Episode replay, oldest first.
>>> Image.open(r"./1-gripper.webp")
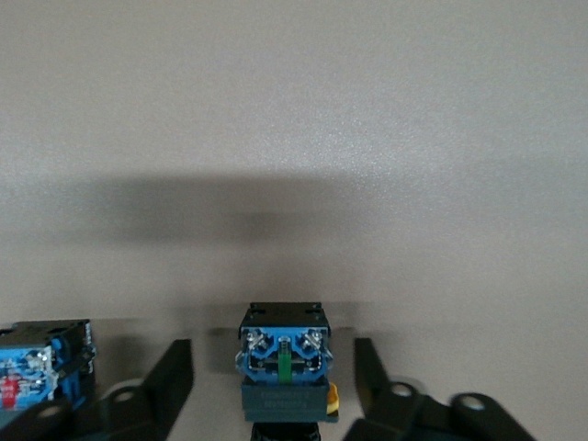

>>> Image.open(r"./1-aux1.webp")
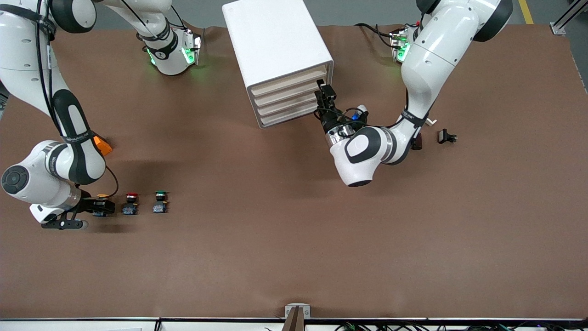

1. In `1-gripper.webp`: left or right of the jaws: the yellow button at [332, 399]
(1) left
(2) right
(2) right
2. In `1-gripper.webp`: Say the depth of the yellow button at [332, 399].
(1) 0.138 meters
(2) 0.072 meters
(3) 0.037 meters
(1) 0.138 meters
